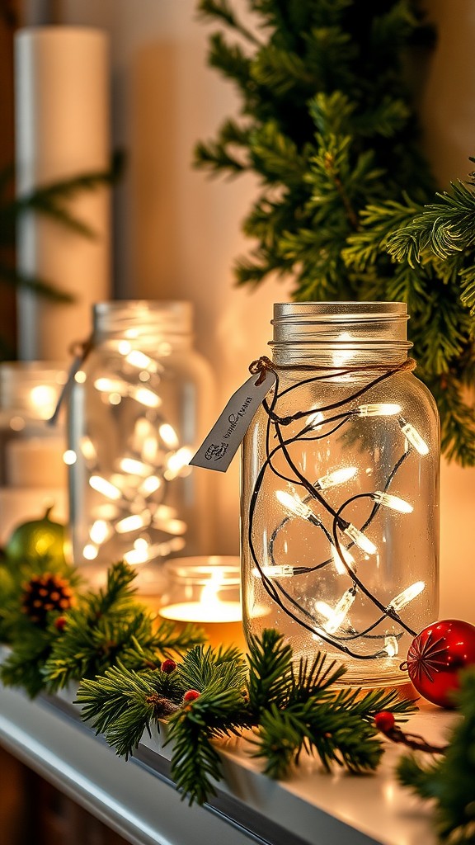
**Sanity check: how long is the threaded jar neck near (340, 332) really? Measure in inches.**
2.4 in

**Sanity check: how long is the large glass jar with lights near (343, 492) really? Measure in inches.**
6.9 in

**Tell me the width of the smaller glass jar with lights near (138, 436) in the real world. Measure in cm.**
8.2 cm

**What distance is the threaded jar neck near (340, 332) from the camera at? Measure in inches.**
26.1 in

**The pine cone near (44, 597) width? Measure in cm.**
2.9 cm

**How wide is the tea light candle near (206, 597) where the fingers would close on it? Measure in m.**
0.060 m

